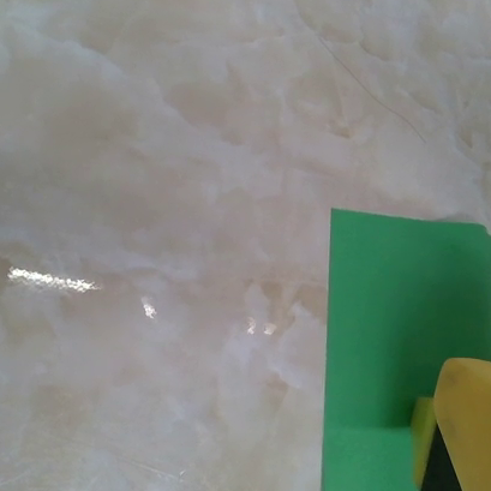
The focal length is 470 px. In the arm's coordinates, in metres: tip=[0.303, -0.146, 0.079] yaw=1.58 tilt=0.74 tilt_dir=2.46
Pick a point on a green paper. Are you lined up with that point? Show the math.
Green paper: pixel (426, 292)
Going straight down, the gripper lands at: (96, 328)
Error right in the picture: about 0.155 m
Error up in the picture: about 0.007 m
Picture right, in the arm's axes = (cos(yaw), sin(yaw)) = (cos(1.58), sin(1.58)) = (-0.009, 1.000)
Picture up, in the arm's axes = (-sin(yaw), cos(yaw)) = (-1.000, -0.009)
Move = error right * picture right + error up * picture up = 0.155 * (-0.009, 1.000) + 0.007 * (-1.000, -0.009) = (-0.008, 0.155) m
Goal = tip + move = (0.303, -0.146) + (-0.008, 0.155) = (0.295, 0.009) m
Distance to move = sqrt((-0.008)^2 + 0.155^2) = 0.155 m
Lined up (within 0.02 m)? 0.155 >= 0.02, so no
